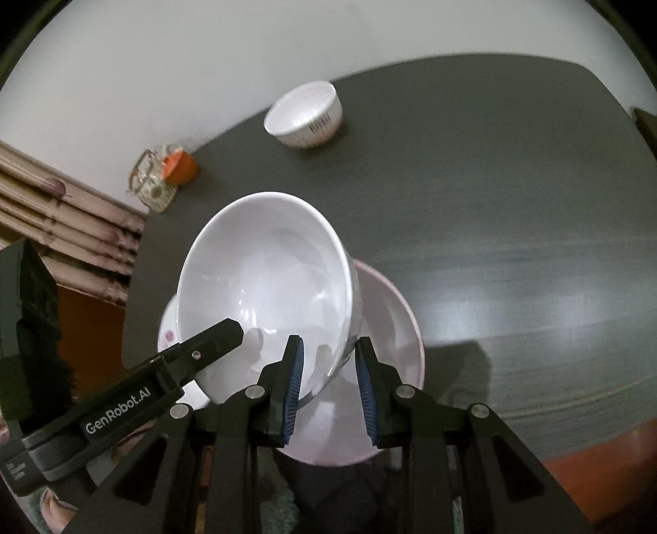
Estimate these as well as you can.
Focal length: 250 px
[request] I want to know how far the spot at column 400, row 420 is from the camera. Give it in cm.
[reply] 6.9
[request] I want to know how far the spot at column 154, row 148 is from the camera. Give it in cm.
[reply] 51.3
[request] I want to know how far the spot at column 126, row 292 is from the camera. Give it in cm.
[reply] 80.1
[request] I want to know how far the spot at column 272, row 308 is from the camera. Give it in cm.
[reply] 16.7
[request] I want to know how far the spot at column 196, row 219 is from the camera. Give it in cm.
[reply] 42.3
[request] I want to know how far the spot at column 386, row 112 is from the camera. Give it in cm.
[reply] 29.5
